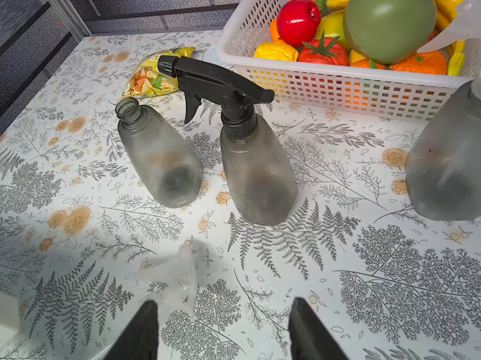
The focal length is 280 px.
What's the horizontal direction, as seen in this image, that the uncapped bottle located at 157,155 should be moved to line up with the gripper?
Right
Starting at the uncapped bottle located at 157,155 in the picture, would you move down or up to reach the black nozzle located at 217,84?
Up
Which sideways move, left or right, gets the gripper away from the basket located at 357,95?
Left
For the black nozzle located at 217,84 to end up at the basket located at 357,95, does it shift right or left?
Right
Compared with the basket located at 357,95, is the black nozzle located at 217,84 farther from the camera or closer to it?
Closer
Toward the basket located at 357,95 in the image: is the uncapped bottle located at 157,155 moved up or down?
Up
